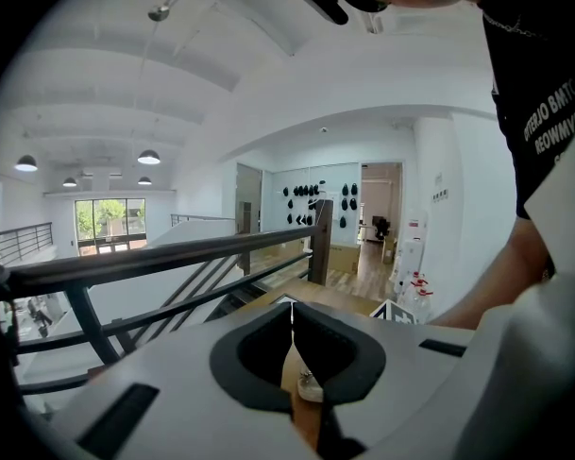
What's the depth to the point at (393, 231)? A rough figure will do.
4.88 m
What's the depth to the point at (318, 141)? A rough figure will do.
3.18 m
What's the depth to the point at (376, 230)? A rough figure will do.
5.33 m
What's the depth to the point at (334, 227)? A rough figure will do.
3.15 m
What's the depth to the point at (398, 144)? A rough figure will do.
2.20 m
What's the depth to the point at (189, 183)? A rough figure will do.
3.86 m
